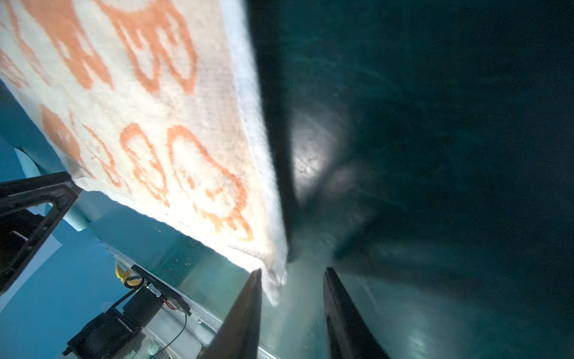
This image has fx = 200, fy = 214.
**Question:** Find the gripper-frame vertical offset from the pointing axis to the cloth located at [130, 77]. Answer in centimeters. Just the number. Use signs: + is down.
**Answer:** -8.1

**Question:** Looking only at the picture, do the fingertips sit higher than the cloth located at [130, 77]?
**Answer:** no

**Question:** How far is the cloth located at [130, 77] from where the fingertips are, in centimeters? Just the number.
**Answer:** 10.6

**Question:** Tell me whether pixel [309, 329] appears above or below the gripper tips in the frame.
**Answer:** below

